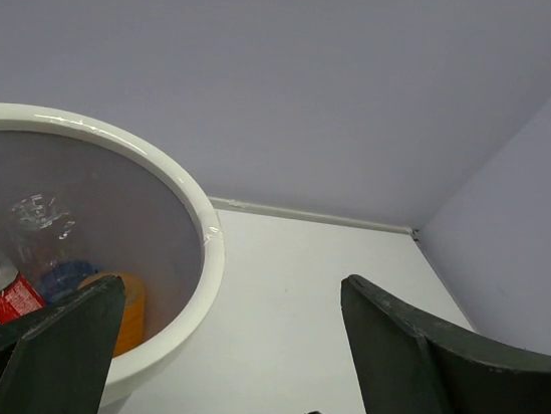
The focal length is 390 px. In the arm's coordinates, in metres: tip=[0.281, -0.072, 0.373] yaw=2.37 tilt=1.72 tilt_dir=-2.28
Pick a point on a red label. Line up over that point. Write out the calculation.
Red label: pixel (9, 296)
Spot straight below the gripper: below the picture
Error right in the picture ~ -0.129 m
Error up in the picture ~ 0.120 m
Picture right, in the arm's axes = (cos(yaw), sin(yaw)) = (cos(2.37), sin(2.37)) = (-0.717, 0.697)
Picture up, in the arm's axes = (-sin(yaw), cos(yaw)) = (-0.697, -0.717)
Move = error right * picture right + error up * picture up = -0.129 * (-0.717, 0.697) + 0.120 * (-0.697, -0.717) = (0.009, -0.176) m
New position = tip + move = (0.281, -0.072) + (0.009, -0.176) = (0.290, -0.248) m
Length of the move = sqrt(0.009**2 + (-0.176)**2) = 0.176 m
Lined up already (within 0.02 m)? 0.176 >= 0.02, so no
